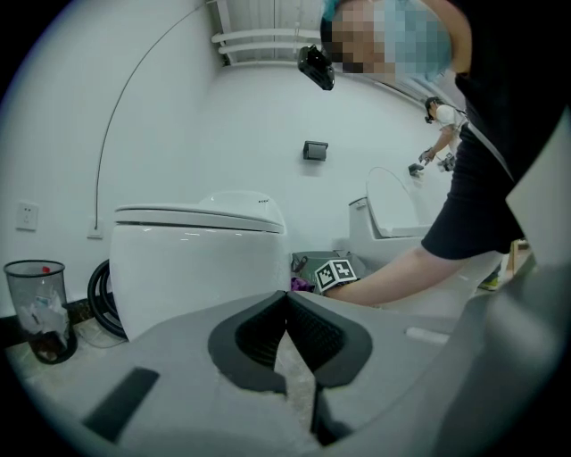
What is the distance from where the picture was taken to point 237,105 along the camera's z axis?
1.01 meters

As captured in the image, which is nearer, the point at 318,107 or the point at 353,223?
the point at 353,223

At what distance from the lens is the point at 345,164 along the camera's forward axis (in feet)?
3.29

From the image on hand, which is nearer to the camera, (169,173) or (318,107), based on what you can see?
(169,173)

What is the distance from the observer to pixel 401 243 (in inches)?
15.80

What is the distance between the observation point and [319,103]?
1052 millimetres

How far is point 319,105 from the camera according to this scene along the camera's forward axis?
1.05m

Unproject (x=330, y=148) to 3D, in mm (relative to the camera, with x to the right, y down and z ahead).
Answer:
(376, -652, 1006)

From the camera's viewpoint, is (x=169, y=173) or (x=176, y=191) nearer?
(x=169, y=173)

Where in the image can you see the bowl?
[201,259]

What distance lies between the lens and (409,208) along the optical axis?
2.057 ft

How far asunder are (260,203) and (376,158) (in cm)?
117.1

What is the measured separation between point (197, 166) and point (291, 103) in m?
1.05

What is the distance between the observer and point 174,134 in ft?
2.47

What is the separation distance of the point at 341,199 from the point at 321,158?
343mm

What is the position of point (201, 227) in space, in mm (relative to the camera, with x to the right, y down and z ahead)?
(-101, 1, 145)

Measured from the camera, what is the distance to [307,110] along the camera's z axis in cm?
103.4

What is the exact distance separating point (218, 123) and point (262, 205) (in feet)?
3.50
